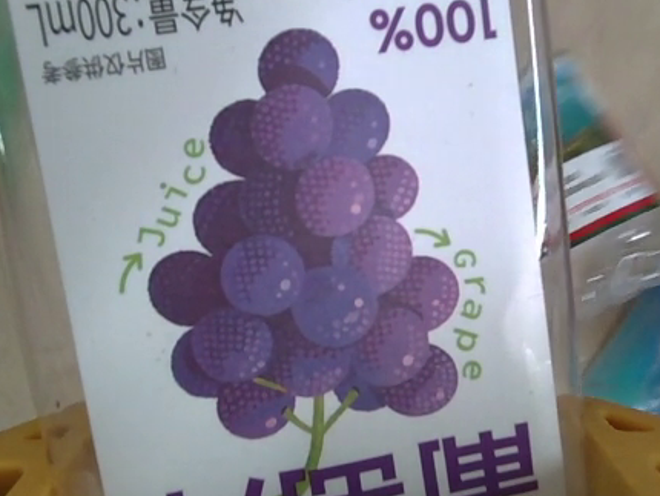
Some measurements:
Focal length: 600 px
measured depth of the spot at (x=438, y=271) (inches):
2.7
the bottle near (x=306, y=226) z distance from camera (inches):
2.6
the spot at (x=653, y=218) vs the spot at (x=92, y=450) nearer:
spot at (x=92, y=450)
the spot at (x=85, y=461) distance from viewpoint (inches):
2.6
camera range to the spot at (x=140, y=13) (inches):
2.4
